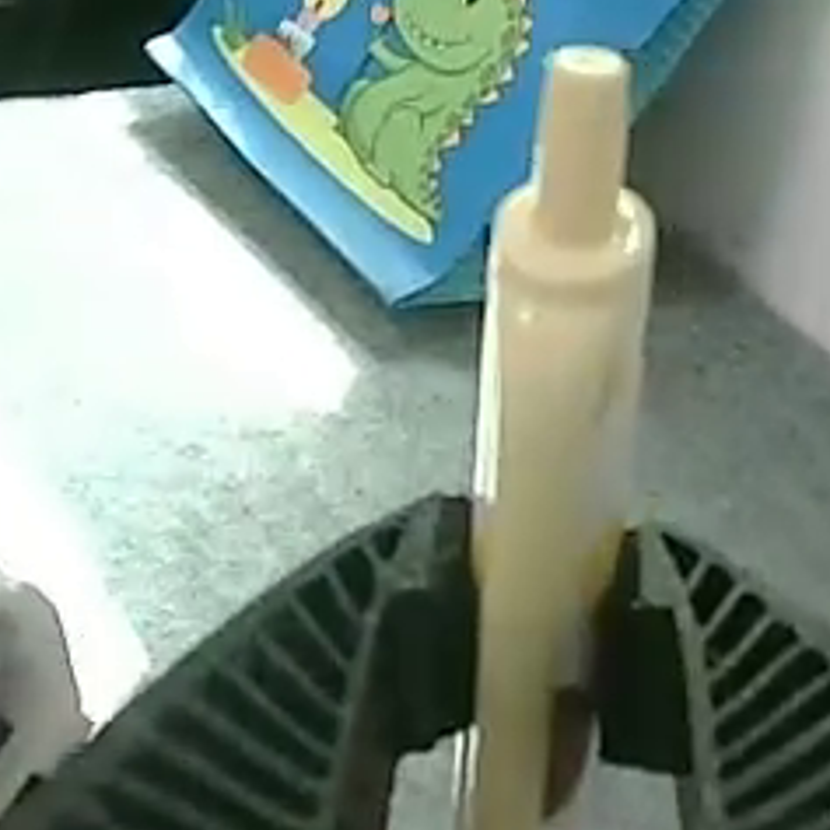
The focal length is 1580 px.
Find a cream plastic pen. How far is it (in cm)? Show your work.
Pixel: (551, 422)
Opposite edges: (470, 561), (610, 574)
Size in the image = sqrt((610 - 470)**2 + (574 - 561)**2) = 141 px
Real size ~ 1.1 cm
Depth = focal length * real size / size in the image = 1580 * 1.1 / 141 = 12.3 cm
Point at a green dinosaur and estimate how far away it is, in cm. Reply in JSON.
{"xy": [432, 85], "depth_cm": 62.2}
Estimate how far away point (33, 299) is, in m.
0.53
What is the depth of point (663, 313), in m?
0.61
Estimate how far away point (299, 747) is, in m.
0.10
